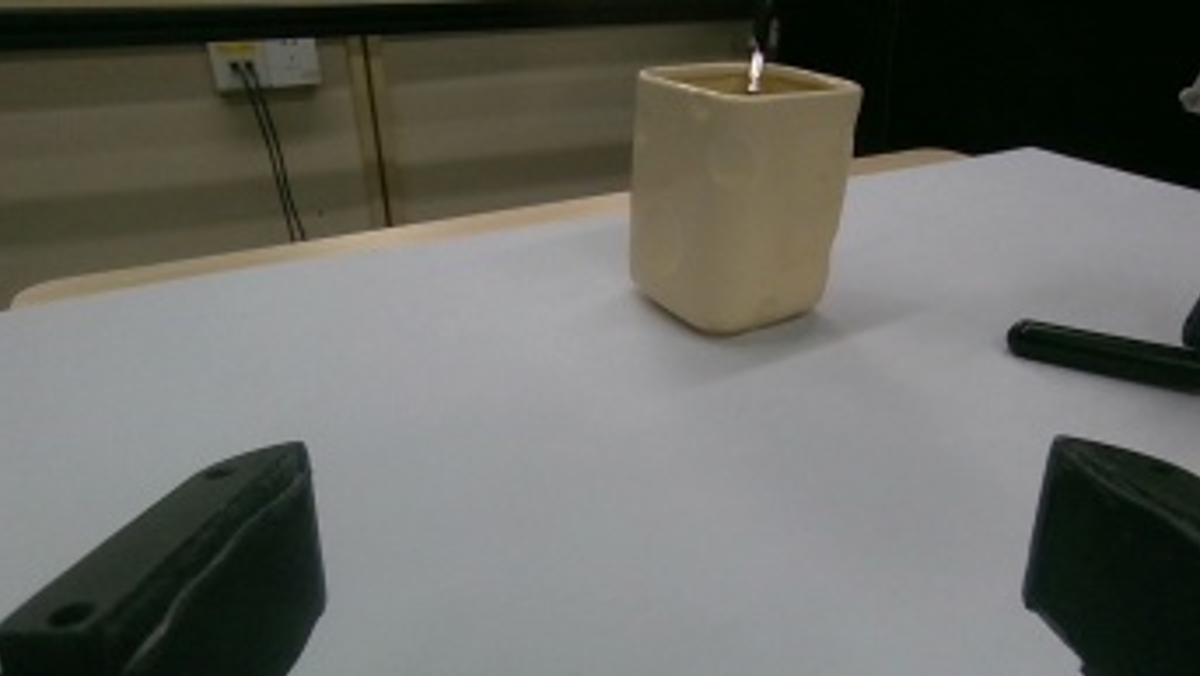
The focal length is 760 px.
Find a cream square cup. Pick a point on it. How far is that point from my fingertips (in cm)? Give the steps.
Where the fingertips would meet: at (664, 470), depth ≈ 11.4 cm
Cream square cup: at (739, 152), depth ≈ 30.9 cm
Forward = object depth - fingertip depth = 30.9 - 11.4 = 19.5 cm
Right of the fingertips ≈ 4.7 cm
Down from the fingertips ≈ -11.7 cm
Straight-line distance = √(forward² + right² + down²) = √(19.5² + 4.7² + (-11.7)²) = 23.2 cm
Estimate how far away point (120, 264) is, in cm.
130.3
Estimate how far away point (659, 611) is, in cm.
21.8
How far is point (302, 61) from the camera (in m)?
1.294
